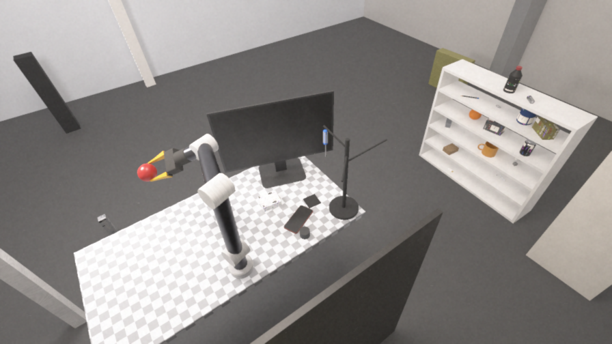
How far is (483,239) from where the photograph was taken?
212.0 centimetres

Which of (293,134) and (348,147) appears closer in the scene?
(348,147)

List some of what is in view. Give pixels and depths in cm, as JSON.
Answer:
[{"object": "box", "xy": [269, 201], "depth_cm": 143.3}, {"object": "tile", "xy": [311, 201], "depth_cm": 145.1}, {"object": "cylinder", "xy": [304, 233], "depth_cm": 129.7}]

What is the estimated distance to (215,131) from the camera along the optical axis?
1331 millimetres

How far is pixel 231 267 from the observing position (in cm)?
119.8

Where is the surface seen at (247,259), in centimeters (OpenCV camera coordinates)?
(-22.4, 33.7, 121.8)

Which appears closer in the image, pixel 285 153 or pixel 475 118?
pixel 285 153

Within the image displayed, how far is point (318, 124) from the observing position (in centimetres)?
144.6

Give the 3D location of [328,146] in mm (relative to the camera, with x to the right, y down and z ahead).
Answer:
(112, -125, 1553)

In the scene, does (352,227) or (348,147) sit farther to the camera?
(352,227)

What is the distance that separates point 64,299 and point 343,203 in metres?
1.61

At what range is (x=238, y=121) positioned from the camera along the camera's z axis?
1325 mm

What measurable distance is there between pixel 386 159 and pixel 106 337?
2.25 m

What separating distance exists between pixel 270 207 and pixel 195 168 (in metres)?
1.56

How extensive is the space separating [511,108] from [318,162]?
1444 millimetres

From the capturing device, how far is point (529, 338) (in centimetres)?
168.3

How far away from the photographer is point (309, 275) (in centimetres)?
199.7

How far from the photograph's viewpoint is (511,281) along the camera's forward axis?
1.91m
